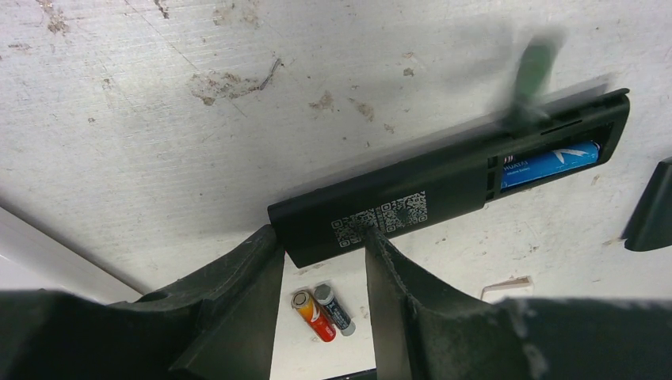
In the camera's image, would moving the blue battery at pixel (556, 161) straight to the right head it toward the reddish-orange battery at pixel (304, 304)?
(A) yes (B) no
(B)
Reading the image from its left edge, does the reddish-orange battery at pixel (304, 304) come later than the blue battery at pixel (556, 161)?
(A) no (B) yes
(A)
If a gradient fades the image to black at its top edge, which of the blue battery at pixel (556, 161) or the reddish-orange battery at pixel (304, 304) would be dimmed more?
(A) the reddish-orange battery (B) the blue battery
(B)
